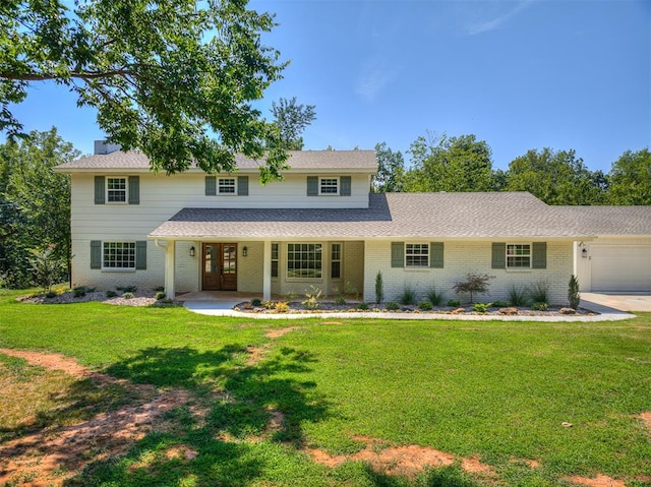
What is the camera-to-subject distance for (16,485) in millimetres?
3199

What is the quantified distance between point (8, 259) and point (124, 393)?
1845 centimetres

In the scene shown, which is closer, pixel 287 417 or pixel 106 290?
pixel 287 417

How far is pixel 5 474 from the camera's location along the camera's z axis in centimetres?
336

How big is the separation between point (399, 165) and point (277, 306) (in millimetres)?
30514

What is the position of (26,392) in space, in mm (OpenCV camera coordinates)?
(-4437, 2222, 5230)

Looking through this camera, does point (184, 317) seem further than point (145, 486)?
Yes

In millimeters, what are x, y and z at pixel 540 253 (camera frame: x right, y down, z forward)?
(7875, 372, 12883)

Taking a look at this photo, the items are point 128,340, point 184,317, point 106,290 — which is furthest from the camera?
point 106,290

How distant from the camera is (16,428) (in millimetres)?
4238

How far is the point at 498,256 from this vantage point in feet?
42.7

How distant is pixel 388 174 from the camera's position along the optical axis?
38.6 meters

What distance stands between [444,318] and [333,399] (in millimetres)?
6517

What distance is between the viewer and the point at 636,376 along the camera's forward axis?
19.2ft

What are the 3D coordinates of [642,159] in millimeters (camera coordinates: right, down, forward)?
(31315, -8344, 34781)

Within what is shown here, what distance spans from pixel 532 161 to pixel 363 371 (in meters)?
57.5

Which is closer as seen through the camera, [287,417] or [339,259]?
[287,417]

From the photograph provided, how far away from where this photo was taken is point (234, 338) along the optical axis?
823 cm

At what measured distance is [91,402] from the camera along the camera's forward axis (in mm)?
4922

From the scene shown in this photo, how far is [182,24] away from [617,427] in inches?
380

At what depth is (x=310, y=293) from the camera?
47.8 ft

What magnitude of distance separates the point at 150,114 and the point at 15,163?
2981 cm

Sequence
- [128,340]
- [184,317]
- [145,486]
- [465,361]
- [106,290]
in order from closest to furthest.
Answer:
[145,486], [465,361], [128,340], [184,317], [106,290]
